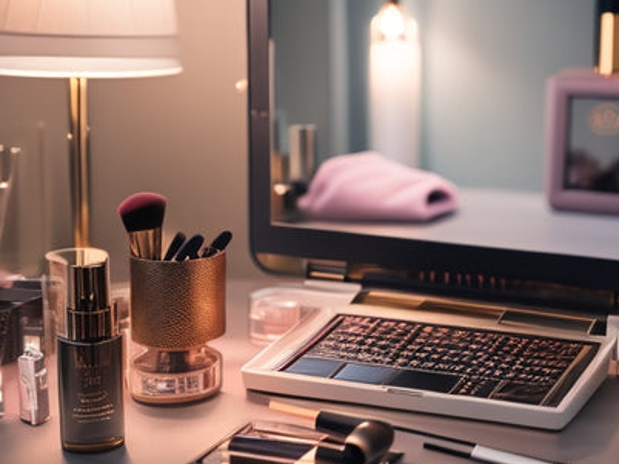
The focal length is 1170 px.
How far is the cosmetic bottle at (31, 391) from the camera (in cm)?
103.4
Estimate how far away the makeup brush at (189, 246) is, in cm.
109.2
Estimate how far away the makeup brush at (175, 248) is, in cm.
111.2
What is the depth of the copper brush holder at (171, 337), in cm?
108.6
